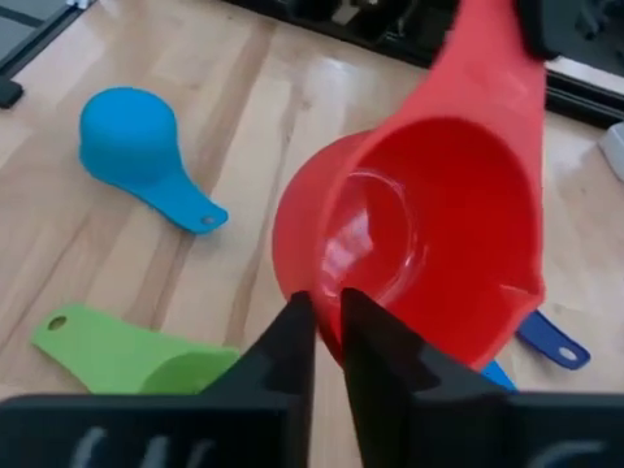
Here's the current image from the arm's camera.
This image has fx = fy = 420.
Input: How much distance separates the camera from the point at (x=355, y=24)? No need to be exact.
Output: Approximately 22 cm.
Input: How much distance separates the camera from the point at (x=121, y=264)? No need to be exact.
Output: Approximately 25 cm.
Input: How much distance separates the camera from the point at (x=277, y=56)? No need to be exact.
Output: Approximately 45 cm.
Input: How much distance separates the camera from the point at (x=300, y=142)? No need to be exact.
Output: Approximately 37 cm.
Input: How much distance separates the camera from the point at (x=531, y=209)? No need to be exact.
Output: Approximately 13 cm.
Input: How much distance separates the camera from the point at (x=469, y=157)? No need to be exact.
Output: Approximately 13 cm.
